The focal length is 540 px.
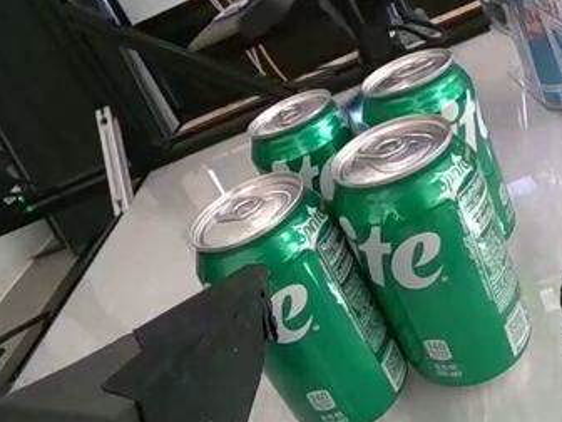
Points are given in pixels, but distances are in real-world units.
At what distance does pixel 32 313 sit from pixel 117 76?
1.171 ft

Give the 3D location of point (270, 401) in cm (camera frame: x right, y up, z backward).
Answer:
(-0.5, -10.9, -32.1)

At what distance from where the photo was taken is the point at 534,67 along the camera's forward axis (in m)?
0.429

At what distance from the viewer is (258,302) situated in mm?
99

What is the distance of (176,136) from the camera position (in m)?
0.855

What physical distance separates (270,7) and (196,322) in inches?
16.04

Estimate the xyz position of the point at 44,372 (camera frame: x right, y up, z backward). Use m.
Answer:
(-0.186, -0.128, -0.471)

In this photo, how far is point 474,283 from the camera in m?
0.221

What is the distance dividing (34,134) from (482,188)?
2661 mm

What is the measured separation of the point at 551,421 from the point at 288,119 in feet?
0.678

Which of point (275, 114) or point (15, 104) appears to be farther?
point (15, 104)

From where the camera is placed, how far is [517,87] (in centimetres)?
51.4

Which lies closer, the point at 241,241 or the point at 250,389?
the point at 250,389

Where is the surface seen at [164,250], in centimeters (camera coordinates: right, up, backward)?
(-11.4, -3.9, -57.2)

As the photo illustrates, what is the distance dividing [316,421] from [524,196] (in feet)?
0.701

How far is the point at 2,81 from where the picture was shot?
2480 mm

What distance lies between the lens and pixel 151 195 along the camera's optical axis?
2.450 ft

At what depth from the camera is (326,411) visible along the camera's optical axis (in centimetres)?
25.2

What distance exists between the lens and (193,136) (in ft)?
2.759

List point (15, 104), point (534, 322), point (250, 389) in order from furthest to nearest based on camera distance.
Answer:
1. point (15, 104)
2. point (534, 322)
3. point (250, 389)

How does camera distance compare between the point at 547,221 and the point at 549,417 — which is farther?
the point at 547,221

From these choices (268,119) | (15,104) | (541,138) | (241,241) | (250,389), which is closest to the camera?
(250,389)
